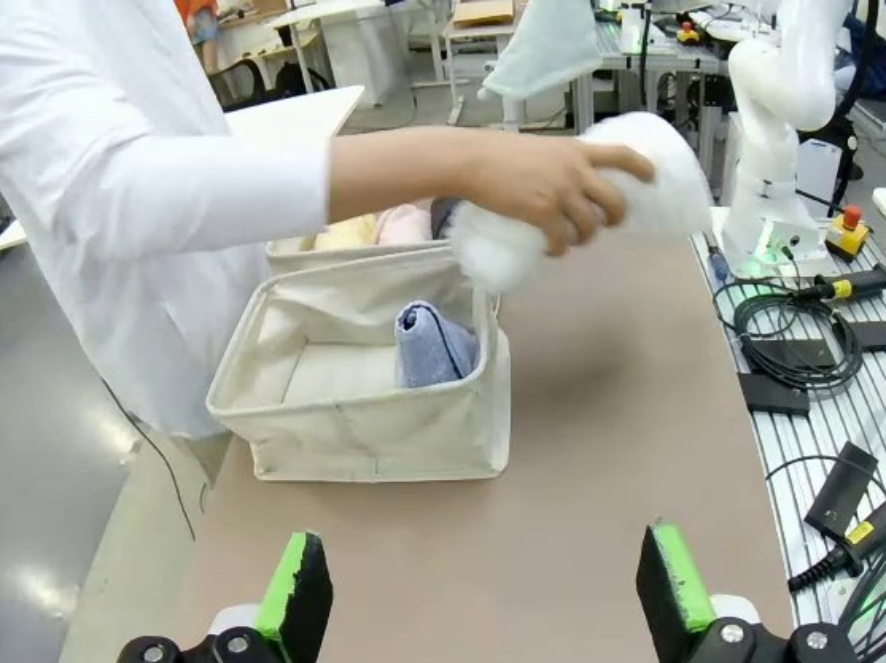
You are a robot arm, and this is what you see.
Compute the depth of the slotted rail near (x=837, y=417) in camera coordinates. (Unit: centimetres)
The slotted rail near (x=837, y=417) sits 73.2 cm from the camera.
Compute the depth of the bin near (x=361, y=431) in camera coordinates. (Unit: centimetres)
The bin near (x=361, y=431) sits 52.5 cm from the camera.
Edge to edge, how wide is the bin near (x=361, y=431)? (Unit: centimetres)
The width across the bin near (x=361, y=431) works out to 31.3 cm.
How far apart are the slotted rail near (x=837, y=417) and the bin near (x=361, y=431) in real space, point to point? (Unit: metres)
Taking depth into account, the slotted rail near (x=837, y=417) and the bin near (x=361, y=431) are 0.677 m apart.
